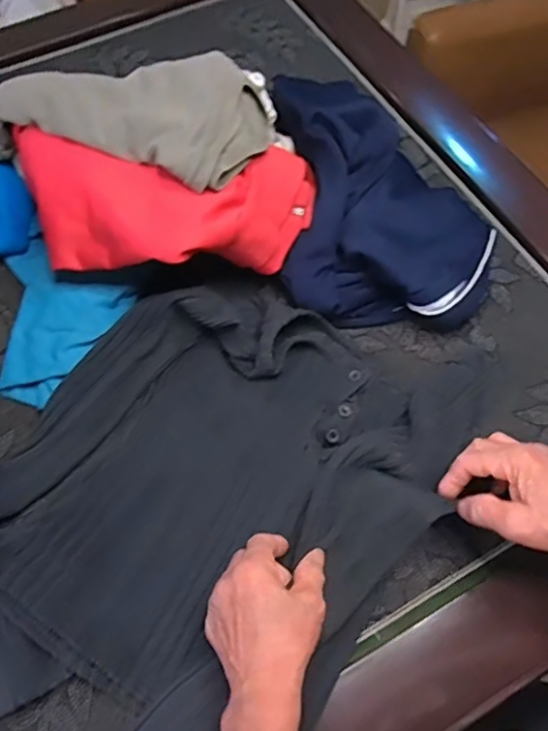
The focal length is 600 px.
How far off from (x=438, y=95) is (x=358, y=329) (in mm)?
386

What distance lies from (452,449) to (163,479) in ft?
0.807

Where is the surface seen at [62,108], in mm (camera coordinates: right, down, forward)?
(-187, -225, 539)

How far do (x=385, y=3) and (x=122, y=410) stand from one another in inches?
69.35

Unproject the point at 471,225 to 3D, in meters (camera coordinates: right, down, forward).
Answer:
(0.194, -0.138, 0.606)

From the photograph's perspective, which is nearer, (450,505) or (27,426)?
(450,505)

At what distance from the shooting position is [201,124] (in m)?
0.525

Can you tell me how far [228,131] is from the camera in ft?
1.741

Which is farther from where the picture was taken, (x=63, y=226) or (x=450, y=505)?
(x=63, y=226)

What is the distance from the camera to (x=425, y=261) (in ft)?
1.903

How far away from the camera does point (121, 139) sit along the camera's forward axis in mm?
527

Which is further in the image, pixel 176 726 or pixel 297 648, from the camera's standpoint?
pixel 176 726

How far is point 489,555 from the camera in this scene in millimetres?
500

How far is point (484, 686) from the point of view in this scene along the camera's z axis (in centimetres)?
52.9

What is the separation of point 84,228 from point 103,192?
38 mm

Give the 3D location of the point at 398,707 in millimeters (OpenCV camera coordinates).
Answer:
(114, 312, 538)

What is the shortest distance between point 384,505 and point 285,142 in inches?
15.06

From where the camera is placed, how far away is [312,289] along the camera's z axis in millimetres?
571

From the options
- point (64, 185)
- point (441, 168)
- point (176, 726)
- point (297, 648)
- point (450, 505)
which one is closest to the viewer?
point (297, 648)

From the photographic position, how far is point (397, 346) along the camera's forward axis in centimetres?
59.2

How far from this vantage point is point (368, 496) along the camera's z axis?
0.484 metres

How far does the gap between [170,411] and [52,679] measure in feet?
0.750

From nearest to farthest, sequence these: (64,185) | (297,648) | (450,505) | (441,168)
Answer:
(297,648) < (450,505) < (64,185) < (441,168)
